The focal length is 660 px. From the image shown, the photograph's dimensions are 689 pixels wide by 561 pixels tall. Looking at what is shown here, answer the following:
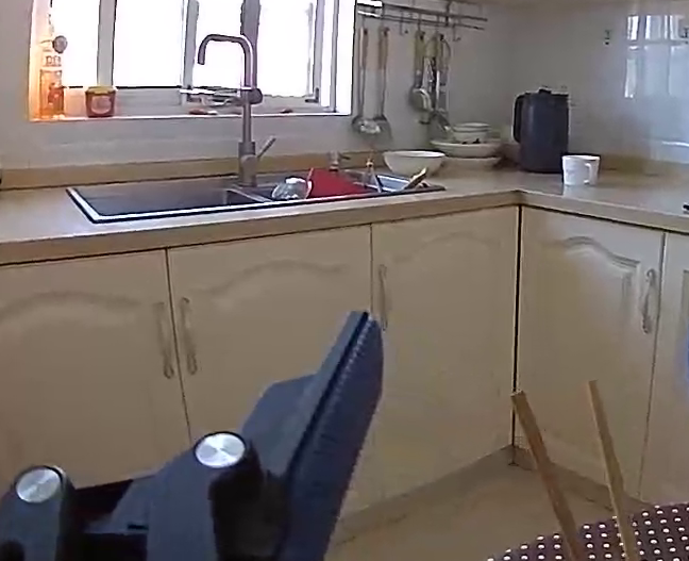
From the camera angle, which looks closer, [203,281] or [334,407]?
[334,407]

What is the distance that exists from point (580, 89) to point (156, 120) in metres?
1.371

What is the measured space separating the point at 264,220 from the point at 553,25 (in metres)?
1.438

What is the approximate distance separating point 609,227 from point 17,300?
1191mm

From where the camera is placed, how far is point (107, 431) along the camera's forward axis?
1123 mm

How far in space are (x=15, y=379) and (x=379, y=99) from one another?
1417 mm

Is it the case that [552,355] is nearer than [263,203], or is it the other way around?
[263,203]

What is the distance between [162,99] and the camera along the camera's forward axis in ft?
5.623

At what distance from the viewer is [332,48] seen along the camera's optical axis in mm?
1975

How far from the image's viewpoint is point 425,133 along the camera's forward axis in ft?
6.954

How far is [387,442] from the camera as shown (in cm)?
148.4

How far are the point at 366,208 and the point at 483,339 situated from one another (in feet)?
1.586

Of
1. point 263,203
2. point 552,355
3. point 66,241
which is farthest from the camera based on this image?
point 552,355

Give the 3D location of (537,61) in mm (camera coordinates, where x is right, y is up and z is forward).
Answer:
(672, 776, 2151)

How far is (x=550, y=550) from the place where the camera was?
0.432m

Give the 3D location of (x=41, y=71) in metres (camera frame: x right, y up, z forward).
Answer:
(-0.800, 0.469, 1.485)

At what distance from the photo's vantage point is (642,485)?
139.6 cm

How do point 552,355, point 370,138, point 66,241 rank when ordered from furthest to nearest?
point 370,138 → point 552,355 → point 66,241

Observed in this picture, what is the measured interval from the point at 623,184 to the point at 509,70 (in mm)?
836

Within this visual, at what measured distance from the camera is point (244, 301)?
1.212m

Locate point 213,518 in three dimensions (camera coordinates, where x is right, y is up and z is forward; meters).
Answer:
(-0.017, -0.029, 0.075)

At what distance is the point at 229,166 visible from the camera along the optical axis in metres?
1.772

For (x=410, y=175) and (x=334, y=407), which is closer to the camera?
(x=334, y=407)
